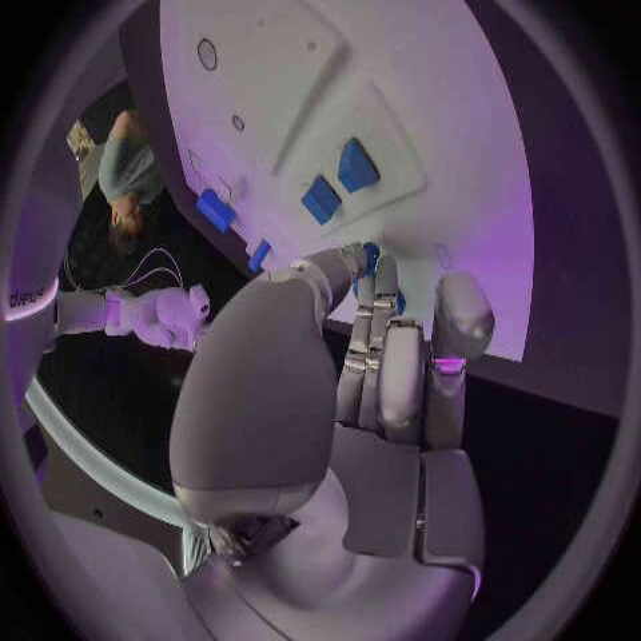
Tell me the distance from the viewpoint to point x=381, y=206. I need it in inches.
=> approximately 4.2 in
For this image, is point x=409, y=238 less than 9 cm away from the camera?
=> no
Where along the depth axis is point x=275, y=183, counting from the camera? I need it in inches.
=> approximately 5.7 in
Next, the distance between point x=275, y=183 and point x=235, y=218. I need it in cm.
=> approximately 15.2 cm
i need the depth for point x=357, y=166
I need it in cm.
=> approximately 7.8 cm
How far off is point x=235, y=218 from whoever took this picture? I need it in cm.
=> approximately 25.6 cm
